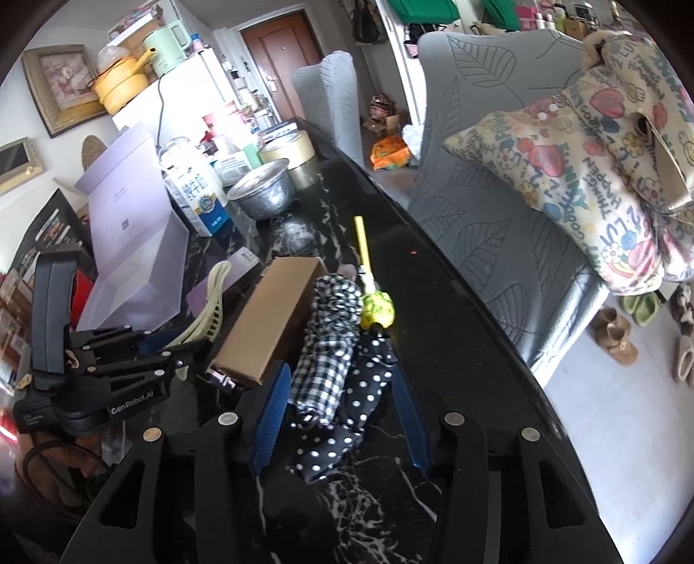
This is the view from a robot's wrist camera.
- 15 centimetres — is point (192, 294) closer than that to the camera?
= no
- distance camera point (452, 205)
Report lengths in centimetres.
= 38.3
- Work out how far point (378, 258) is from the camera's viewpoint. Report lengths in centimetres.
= 23.3
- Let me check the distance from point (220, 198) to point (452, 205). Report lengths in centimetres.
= 39.8
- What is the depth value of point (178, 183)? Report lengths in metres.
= 0.302
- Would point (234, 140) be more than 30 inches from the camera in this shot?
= no
